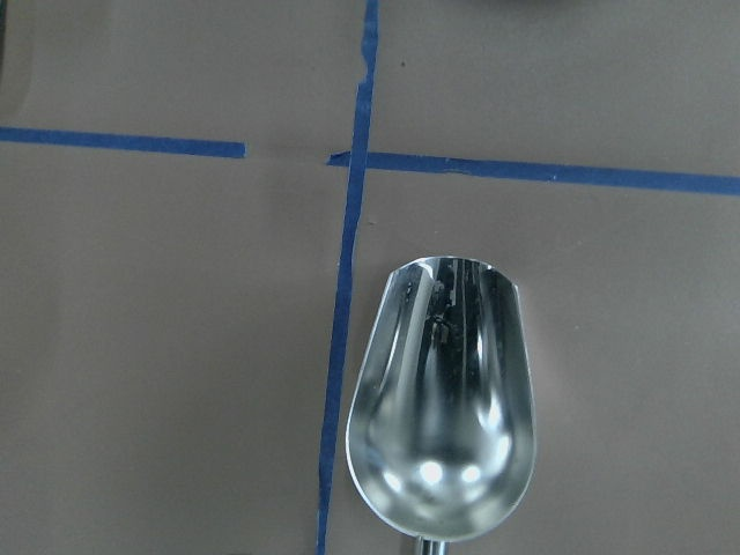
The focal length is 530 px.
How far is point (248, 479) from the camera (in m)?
0.343
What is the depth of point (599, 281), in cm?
30.2
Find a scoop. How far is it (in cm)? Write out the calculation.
Position in the image: (441, 427)
Opposite edges: (352, 405), (532, 405)
Apparent size = 532 - 352 = 180 px
Physical size ≈ 10.1 cm
Distance = focal length · physical size / apparent size = 530 · 10.1 / 180 = 29.7 cm
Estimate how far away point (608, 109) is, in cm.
29.8
